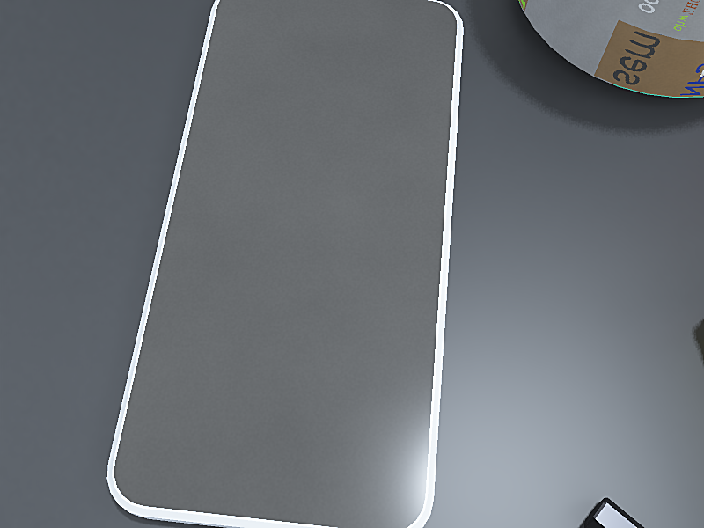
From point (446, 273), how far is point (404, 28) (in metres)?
0.08

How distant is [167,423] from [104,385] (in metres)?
0.02

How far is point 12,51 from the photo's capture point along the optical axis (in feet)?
0.77

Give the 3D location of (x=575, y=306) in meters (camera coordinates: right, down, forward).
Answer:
(0.057, 0.011, 0.201)

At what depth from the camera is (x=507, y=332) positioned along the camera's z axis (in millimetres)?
198

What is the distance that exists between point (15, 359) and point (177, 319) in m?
0.04

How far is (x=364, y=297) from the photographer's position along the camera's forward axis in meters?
0.19

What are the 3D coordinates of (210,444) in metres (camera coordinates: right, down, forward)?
(-0.032, 0.041, 0.179)

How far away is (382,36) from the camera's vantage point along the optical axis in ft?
0.74

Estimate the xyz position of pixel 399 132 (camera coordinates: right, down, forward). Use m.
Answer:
(0.013, -0.035, 0.213)

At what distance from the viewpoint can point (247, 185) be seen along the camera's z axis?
0.21 meters

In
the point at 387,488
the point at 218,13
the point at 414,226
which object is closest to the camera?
the point at 387,488

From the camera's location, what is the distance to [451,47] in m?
0.22

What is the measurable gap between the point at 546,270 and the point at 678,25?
0.223ft

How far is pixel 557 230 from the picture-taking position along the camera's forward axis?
210mm

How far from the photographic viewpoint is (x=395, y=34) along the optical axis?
226 millimetres

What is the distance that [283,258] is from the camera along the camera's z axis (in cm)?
19.8

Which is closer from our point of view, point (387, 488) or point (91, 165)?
point (387, 488)

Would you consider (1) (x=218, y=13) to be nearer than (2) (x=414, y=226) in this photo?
No

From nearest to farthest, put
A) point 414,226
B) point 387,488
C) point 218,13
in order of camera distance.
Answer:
point 387,488
point 414,226
point 218,13

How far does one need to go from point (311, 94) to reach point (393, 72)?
0.079 ft

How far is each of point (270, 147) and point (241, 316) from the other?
0.05 metres
